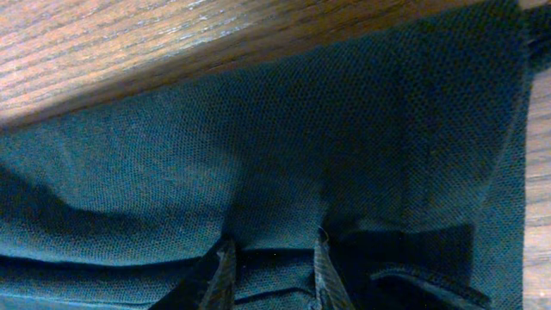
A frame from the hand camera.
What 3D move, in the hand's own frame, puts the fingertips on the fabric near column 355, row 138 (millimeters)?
Right: 22 millimetres, then up: 44 millimetres, then back: 1 millimetre
